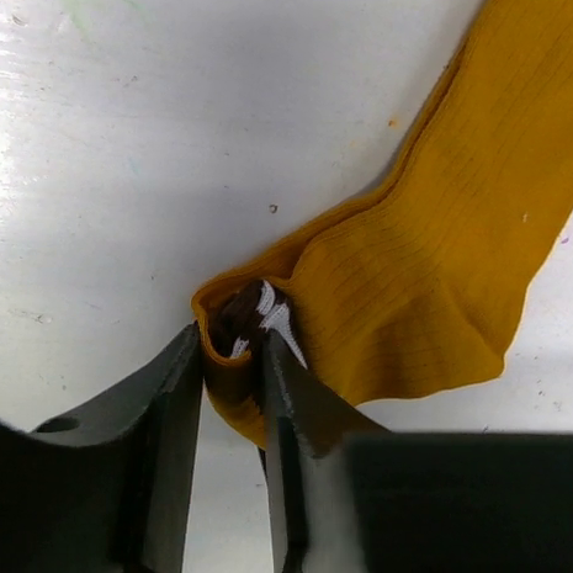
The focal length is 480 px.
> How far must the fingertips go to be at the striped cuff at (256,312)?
The distance separating the striped cuff at (256,312) from the fingertips is 0.4 in.
